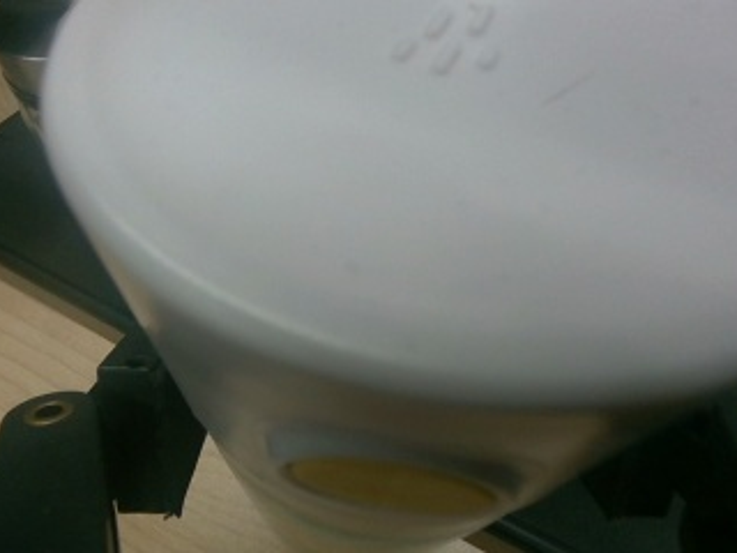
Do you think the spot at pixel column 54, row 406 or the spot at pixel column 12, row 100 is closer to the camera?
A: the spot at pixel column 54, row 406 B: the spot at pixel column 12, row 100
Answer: A
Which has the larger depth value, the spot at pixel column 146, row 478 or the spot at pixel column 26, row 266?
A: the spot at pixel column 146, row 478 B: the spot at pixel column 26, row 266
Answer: B
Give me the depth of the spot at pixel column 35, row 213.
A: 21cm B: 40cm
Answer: A
